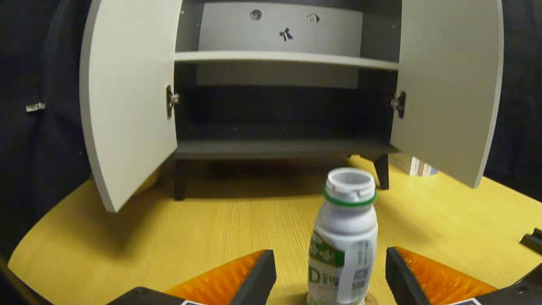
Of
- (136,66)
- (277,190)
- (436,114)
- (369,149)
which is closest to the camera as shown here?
(136,66)

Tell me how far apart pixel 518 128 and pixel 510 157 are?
0.16 meters

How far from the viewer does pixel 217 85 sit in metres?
0.67

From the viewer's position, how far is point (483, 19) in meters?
0.20

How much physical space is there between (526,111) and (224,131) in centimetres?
128.5

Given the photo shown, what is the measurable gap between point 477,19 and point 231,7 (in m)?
0.64

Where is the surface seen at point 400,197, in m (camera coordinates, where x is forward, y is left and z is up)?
(0.490, -0.282, -0.120)

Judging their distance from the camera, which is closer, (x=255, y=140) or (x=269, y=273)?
(x=269, y=273)

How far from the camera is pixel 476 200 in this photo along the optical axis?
431 millimetres

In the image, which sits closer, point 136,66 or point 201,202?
point 136,66

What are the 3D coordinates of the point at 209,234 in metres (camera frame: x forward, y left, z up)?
(0.403, 0.113, -0.160)

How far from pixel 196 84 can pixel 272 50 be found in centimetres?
24.9

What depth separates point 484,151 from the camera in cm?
24.7

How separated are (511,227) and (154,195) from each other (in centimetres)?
77.9

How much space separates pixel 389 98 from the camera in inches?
19.75

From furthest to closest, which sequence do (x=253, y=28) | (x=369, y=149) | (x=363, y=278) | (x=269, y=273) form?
(x=253, y=28), (x=369, y=149), (x=363, y=278), (x=269, y=273)

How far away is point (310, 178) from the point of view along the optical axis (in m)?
0.62

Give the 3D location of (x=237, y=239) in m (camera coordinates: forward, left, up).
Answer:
(0.392, 0.061, -0.163)

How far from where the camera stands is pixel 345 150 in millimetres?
481

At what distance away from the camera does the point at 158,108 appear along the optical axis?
0.37 meters

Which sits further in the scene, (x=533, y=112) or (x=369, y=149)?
(x=533, y=112)

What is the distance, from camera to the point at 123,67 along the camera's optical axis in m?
0.24
